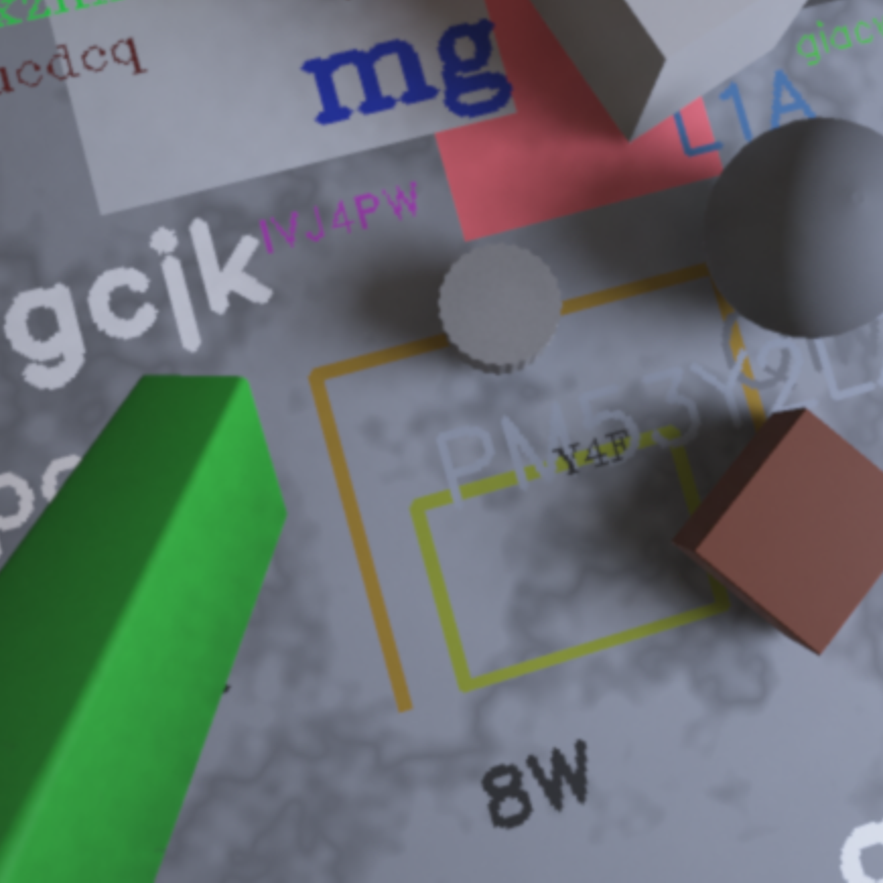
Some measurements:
Input: How far do I shift left or right to line up with the ball (centimetres)? Digits only. Use signs: + is right.
Output: +3.4
Input: Is the block at pixel (800, 526) sitting left or right of the fingertips?
Output: right
Input: Sideways distance, fingertips to the cap (centimetres)? Digits only. Positive means right.
Output: -1.8
Input: How far should the end effector advance along its axis to be level with pixel (283, 573) (centimetres)? Digits only.
Output: 4.3
Input: Relative distance to fingertips: is pixel (774, 579) or pixel (798, 366) closer?
Output: pixel (774, 579)
Input: What forward advance puts the fingertips level with the block at pixel (800, 526) (centimetres)? Digits only.
Output: 4.5
